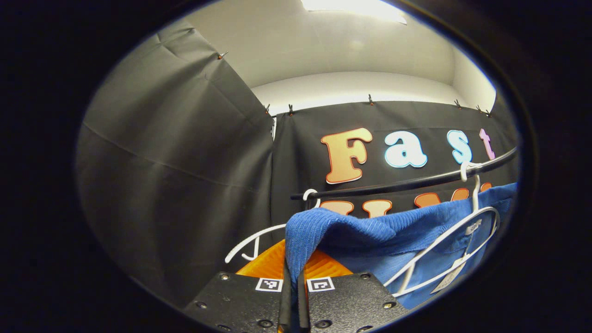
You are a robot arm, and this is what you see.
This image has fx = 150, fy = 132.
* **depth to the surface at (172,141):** 12.9 inches
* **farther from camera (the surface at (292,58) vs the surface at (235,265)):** The surface at (292,58)
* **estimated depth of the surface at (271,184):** 31.6 inches
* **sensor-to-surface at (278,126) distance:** 38.3 inches
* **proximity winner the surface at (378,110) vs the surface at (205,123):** The surface at (205,123)
